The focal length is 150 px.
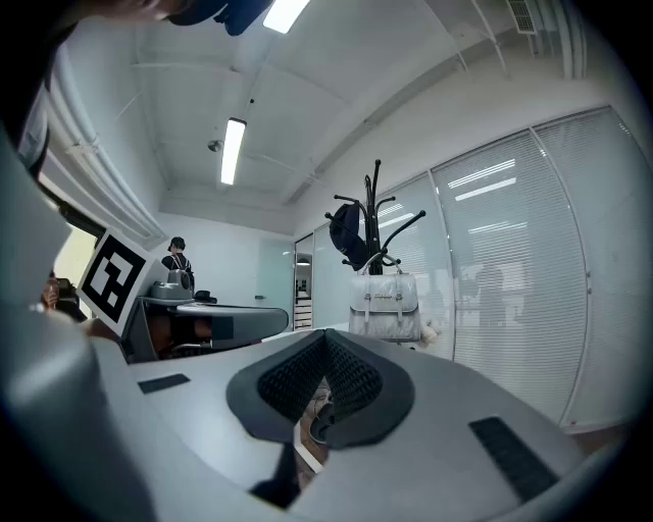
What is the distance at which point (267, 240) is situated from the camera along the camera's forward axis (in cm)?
333.4

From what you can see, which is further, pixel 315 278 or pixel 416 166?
pixel 315 278

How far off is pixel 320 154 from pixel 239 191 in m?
2.026

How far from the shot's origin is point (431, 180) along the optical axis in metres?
1.280

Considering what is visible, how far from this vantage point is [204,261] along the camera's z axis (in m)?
2.484

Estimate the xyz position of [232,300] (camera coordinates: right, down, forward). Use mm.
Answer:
(-1857, 806, 2679)

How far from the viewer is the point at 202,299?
2.136 metres

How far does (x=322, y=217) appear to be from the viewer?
2.796 metres

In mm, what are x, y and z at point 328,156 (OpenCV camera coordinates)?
(11, -1820, 2439)

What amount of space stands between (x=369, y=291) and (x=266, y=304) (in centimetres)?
311.5

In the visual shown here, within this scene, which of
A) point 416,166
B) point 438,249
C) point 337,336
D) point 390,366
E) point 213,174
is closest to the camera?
point 390,366

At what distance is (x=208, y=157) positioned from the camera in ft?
6.479

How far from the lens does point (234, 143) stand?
1392 mm

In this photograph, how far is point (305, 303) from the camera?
10.267ft

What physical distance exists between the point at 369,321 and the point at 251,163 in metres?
3.168

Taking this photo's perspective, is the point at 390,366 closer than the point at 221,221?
Yes

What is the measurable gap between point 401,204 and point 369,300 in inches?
60.91

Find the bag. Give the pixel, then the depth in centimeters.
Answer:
[384,307], 39.6 centimeters
